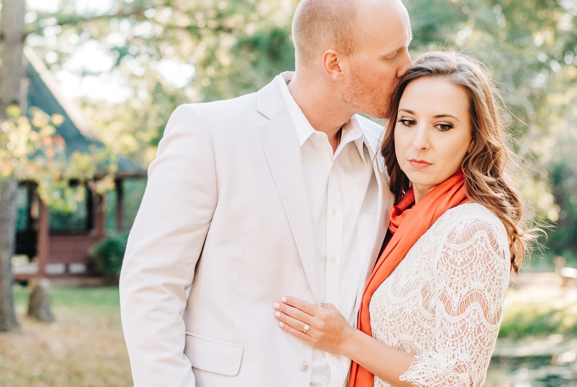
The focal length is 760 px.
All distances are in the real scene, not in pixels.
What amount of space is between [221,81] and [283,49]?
1216 mm

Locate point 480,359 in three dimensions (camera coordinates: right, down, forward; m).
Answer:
(0.52, 0.45, 2.08)

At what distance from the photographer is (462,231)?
214cm

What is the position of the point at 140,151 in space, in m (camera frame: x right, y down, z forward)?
(-4.67, -1.32, 23.99)

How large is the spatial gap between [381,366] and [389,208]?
24.1 inches

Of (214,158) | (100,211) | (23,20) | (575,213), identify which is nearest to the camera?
(214,158)

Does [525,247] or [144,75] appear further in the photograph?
[144,75]

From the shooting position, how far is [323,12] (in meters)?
2.39

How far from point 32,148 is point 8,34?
8.08 ft

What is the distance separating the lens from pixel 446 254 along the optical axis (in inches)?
84.5

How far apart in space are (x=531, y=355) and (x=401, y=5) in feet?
39.6

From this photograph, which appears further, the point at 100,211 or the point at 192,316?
the point at 100,211

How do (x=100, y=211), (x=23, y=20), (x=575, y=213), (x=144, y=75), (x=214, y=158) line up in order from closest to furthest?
(x=214, y=158)
(x=23, y=20)
(x=144, y=75)
(x=100, y=211)
(x=575, y=213)

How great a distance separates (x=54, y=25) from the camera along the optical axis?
9523 mm

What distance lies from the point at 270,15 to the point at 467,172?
849cm

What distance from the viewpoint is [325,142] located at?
2.43 metres

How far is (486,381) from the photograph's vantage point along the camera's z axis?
11.9 meters

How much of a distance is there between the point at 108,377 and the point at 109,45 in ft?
16.0

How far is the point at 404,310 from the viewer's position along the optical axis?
2211 mm

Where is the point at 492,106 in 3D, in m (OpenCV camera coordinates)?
(0.61, -0.26, 2.33)

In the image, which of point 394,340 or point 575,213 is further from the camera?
point 575,213

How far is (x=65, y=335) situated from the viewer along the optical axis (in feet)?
35.4

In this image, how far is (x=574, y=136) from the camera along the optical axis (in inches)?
991
